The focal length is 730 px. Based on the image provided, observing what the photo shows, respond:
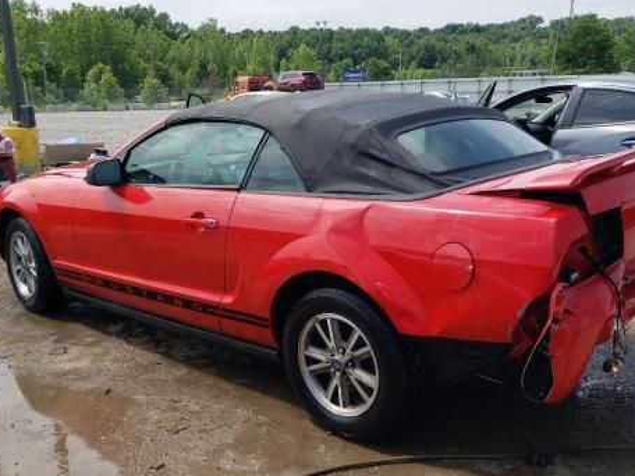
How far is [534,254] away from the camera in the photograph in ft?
8.71

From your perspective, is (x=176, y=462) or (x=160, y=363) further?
(x=160, y=363)

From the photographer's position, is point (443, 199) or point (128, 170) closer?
point (443, 199)

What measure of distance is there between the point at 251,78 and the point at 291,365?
46.4m

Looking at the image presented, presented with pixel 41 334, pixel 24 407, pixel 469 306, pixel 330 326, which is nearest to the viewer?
pixel 469 306

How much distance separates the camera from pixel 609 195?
2832 mm

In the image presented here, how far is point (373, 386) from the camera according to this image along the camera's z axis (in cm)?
320

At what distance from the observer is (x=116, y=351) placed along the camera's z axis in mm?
4706

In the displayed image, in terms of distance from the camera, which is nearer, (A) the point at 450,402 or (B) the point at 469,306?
(B) the point at 469,306

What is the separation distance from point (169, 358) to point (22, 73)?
264ft

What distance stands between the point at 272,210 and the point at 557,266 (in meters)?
1.43

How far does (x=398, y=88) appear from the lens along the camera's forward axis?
4334cm

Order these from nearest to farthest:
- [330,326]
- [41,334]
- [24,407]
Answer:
[330,326] → [24,407] → [41,334]

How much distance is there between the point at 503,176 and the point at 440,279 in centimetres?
77

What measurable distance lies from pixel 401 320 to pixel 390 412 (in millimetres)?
443

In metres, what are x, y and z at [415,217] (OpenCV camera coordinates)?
(0.40, -0.08, 2.98)

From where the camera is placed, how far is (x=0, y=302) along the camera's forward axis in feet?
19.3

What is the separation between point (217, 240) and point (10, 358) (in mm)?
1849

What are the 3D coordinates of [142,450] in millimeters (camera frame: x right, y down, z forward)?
(-824, 1001, 3417)

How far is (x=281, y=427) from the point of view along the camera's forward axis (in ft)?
11.7

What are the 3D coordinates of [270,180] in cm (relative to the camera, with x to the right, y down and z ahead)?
(-23, -29, 367)

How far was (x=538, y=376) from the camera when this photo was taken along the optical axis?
295 centimetres

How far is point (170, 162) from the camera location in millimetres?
4264
